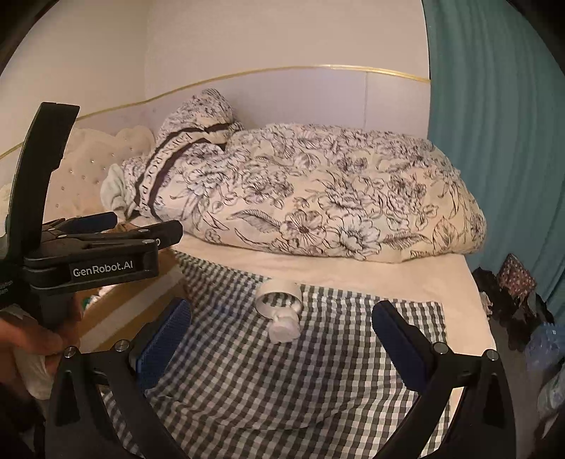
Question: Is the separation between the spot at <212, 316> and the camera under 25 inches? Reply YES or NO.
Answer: YES.

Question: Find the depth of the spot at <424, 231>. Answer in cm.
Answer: 44.0 centimeters.

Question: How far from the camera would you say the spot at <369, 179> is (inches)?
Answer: Roughly 20.5 inches.

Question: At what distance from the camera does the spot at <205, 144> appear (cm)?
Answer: Looks like 65.1 centimeters.

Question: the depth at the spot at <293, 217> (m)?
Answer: Estimated at 0.494 meters.

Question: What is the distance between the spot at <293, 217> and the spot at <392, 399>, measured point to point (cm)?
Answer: Roughly 41.1 centimeters.

